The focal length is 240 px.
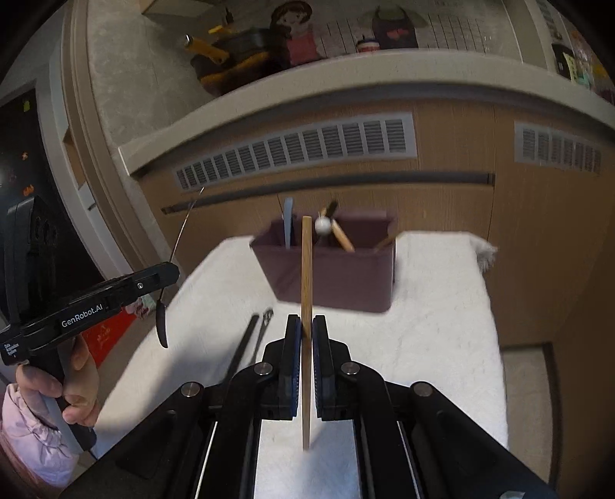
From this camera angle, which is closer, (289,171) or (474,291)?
(474,291)

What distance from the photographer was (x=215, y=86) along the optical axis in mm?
520

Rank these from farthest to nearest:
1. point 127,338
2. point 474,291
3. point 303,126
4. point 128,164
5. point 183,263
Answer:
point 127,338
point 183,263
point 128,164
point 303,126
point 474,291

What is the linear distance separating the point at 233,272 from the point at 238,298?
83 millimetres

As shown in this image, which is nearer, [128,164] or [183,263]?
[128,164]

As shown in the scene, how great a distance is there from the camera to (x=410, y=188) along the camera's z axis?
382 mm

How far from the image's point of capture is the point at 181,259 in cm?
78.2

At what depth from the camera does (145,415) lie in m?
0.22

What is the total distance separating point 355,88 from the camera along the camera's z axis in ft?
1.00

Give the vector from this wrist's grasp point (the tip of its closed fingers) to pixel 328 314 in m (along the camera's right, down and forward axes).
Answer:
(0.029, 0.038, 0.190)

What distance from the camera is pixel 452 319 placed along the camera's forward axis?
252 mm

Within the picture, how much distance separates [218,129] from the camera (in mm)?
426

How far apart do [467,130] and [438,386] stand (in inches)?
14.76

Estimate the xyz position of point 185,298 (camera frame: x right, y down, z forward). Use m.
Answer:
(-0.241, 0.075, 0.424)

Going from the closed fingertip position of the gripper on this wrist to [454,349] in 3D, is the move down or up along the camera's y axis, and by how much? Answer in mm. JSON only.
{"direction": "down", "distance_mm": 66}

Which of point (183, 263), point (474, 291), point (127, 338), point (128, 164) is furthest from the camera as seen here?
point (127, 338)

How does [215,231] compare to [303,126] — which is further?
[215,231]

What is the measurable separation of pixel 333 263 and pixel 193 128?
0.42m

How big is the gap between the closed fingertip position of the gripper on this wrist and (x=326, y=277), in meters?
0.16

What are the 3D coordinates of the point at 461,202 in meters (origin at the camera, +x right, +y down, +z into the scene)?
(0.283, -0.106, 0.355)

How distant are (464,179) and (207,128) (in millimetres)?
508

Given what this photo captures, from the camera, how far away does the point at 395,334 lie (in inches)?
10.42

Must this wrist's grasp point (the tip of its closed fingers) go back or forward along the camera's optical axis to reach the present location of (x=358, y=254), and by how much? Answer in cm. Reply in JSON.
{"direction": "forward", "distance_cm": 11.7}

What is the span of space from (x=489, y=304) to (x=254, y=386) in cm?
32.4

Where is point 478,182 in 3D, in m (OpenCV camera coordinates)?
(0.309, -0.141, 0.325)

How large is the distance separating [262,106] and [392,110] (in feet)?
0.73

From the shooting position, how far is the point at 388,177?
0.39 m
